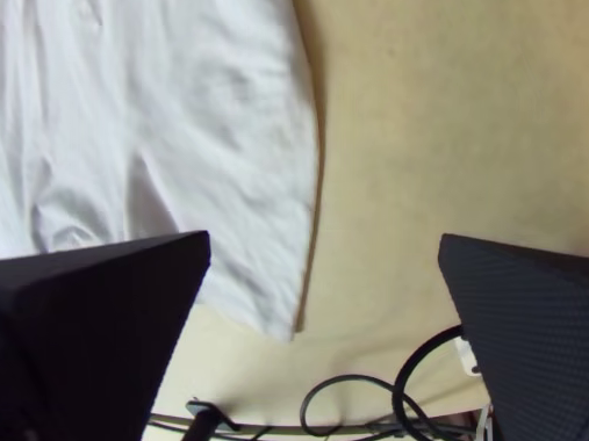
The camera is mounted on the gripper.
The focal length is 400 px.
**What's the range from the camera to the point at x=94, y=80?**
Its depth is about 25.0 cm.

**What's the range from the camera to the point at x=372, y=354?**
Its depth is about 28.7 cm.

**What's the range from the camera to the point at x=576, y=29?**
Its depth is about 14.3 cm.

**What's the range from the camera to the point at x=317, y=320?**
Its depth is about 28.5 cm.

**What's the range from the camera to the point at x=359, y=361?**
Its depth is about 29.4 cm.

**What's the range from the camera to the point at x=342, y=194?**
Its depth is about 23.1 cm.

